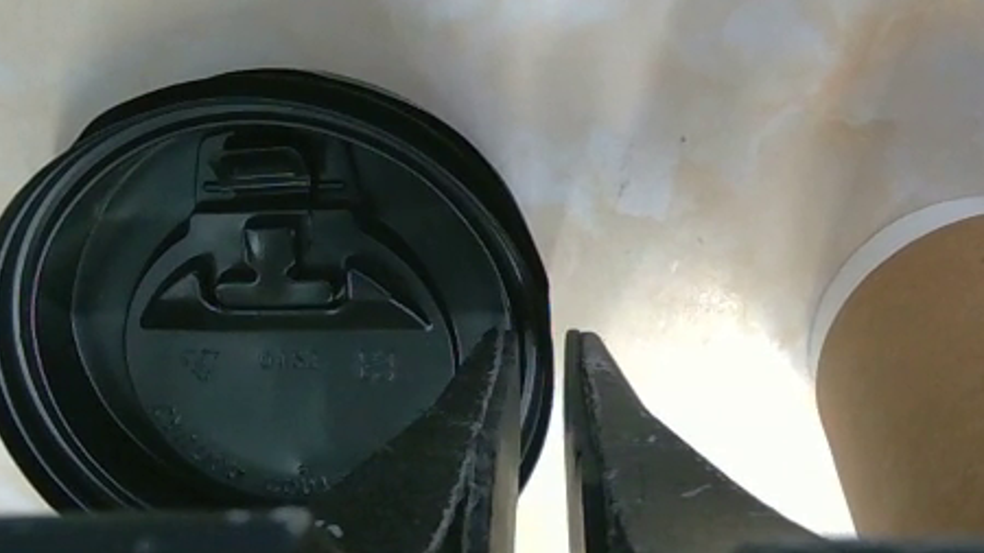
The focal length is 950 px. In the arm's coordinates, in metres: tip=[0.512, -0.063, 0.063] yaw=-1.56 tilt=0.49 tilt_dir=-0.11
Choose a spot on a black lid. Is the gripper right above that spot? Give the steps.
Black lid: at (263, 256)
Going straight down, the gripper lands at: (535, 314)
Offset right in the picture ≈ -0.046 m
Offset up in the picture ≈ 0.011 m
Picture right, in the arm's axes = (cos(yaw), sin(yaw)) = (cos(-1.56), sin(-1.56)) = (0.011, -1.000)
Picture up, in the arm's axes = (-sin(yaw), cos(yaw)) = (1.000, 0.011)
Move = offset right · picture right + offset up · picture up = -0.046 · (0.011, -1.000) + 0.011 · (1.000, 0.011) = (0.010, 0.046) m
Target = tip + move = (0.512, -0.063) + (0.010, 0.046) = (0.522, -0.017) m
Distance to move = √(0.010² + 0.046²) = 0.047 m
Lined up (within 0.02 m)? 0.047 ≥ 0.02, so no
